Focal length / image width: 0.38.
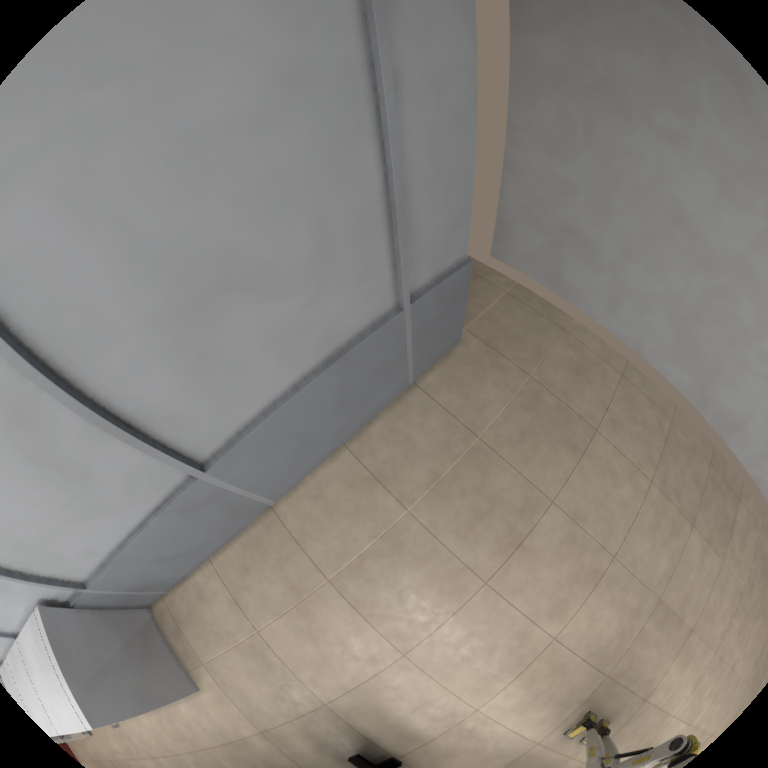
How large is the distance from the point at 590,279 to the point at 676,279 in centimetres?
74.3

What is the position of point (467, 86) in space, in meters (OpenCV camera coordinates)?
(0.312, -1.113, 0.658)

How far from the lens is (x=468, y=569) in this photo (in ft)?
4.26

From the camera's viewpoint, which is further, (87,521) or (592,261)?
(592,261)

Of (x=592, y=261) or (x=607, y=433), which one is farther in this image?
(x=592, y=261)

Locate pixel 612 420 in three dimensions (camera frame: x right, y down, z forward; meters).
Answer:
(1.586, 0.253, 1.594)

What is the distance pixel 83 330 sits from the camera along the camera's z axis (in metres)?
0.42

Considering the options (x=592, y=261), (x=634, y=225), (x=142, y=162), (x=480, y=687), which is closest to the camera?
(x=142, y=162)

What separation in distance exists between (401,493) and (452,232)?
1383mm

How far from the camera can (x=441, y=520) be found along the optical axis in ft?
4.78

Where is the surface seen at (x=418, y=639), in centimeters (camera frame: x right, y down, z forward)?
(18.1, 134.1, 112.0)

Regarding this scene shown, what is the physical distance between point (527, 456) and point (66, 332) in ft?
6.78

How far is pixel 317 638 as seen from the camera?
1.15 meters

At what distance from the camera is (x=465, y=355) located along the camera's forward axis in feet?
6.49

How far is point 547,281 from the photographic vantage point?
7.253 feet

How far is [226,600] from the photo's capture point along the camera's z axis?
49.77 inches

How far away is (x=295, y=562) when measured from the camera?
1.39 m

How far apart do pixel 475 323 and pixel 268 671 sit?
108.73 inches

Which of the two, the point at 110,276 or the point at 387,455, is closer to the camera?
the point at 110,276

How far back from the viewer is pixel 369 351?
1.31 metres

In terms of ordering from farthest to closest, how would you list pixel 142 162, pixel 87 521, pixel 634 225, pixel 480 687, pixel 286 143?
pixel 634 225, pixel 480 687, pixel 87 521, pixel 286 143, pixel 142 162

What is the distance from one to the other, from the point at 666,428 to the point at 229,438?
2805 mm

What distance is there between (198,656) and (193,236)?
2.31 m
